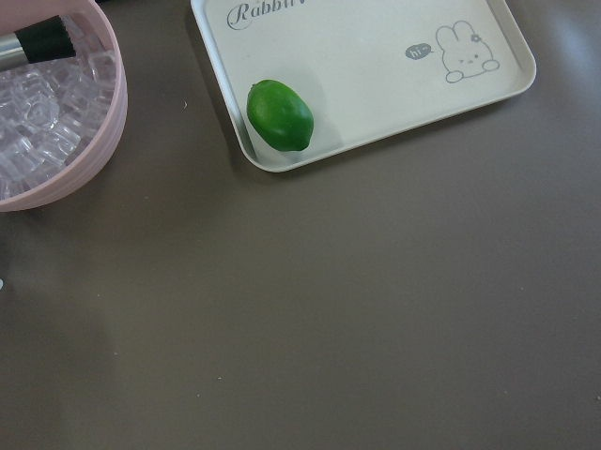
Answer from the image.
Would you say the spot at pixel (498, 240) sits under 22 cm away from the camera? No
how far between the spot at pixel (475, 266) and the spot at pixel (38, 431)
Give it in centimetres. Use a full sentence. The Euclidean distance from the spot at pixel (475, 266) to the spot at pixel (38, 431) measures 39.7 cm.
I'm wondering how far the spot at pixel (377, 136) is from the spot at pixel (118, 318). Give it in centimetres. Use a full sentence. A string stretched from the spot at pixel (118, 318) to the spot at pixel (377, 136) would measure 28.3 cm.
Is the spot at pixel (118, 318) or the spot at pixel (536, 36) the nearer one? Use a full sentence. Between the spot at pixel (118, 318) and the spot at pixel (536, 36), the lens is nearest to the spot at pixel (118, 318).
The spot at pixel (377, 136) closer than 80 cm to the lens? Yes
